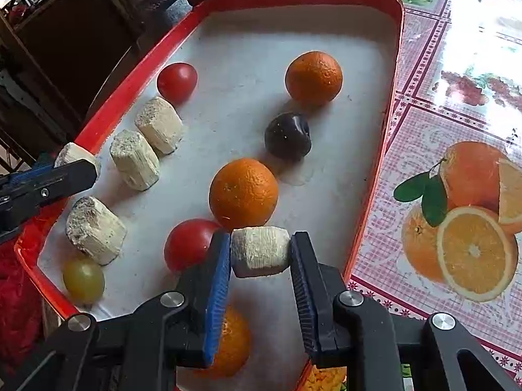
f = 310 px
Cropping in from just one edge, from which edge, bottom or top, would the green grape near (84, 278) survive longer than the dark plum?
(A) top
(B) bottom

A

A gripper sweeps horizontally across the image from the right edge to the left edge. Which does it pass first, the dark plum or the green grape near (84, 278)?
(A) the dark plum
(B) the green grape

A

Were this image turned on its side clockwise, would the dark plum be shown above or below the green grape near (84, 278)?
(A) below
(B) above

A

